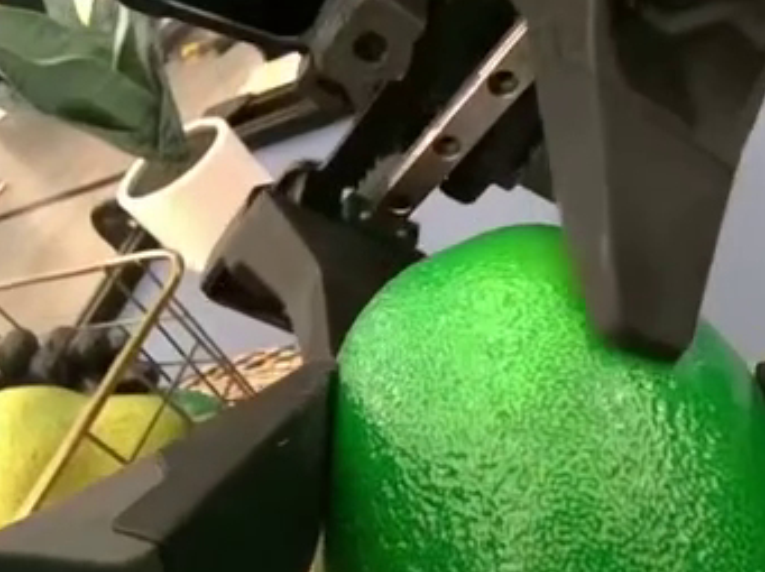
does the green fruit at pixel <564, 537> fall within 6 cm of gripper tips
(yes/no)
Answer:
Yes
